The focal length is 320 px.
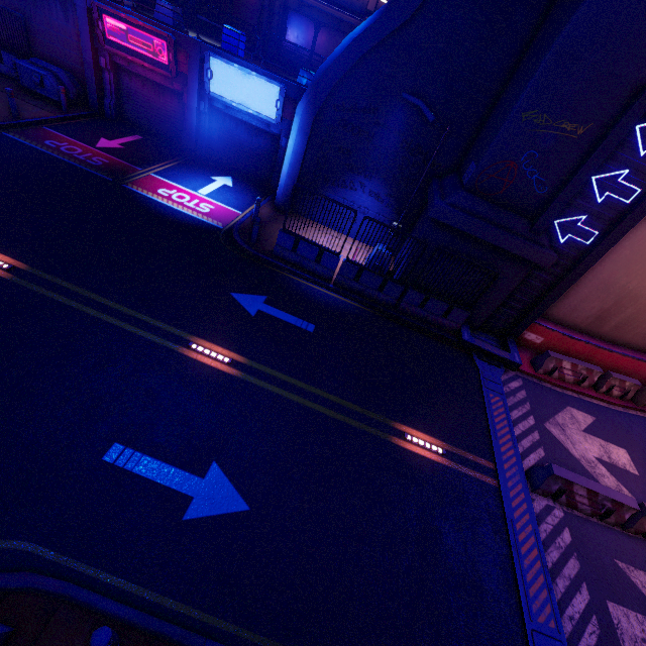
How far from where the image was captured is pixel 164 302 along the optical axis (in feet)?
30.6

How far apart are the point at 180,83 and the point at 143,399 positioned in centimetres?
1547

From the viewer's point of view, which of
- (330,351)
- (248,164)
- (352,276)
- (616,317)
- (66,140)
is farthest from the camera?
(248,164)

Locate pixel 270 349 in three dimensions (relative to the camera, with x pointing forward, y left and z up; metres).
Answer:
(9.34, 1.53, -0.77)

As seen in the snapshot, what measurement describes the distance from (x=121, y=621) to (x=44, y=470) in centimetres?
284

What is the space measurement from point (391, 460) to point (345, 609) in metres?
3.13

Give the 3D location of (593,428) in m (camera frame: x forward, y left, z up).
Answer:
(11.56, -9.67, -3.78)

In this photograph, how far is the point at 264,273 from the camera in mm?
11859

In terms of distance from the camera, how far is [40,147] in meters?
13.0

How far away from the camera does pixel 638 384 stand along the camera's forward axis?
42.1 ft

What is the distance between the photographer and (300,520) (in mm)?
6445

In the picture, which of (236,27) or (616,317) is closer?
(616,317)

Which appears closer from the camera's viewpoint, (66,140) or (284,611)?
(284,611)

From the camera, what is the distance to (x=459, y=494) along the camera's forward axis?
8.00 m

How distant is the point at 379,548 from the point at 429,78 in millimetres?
14416

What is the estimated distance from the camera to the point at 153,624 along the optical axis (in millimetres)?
4691

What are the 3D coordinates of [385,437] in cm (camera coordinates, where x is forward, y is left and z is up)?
(847, -163, -300)

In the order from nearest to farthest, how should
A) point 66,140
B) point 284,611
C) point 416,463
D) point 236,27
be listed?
point 284,611 → point 416,463 → point 66,140 → point 236,27

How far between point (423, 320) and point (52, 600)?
1187cm

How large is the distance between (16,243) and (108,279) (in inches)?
105

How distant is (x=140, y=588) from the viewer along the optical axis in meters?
5.04

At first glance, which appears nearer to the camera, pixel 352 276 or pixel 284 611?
pixel 284 611

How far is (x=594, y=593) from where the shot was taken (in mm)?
7316
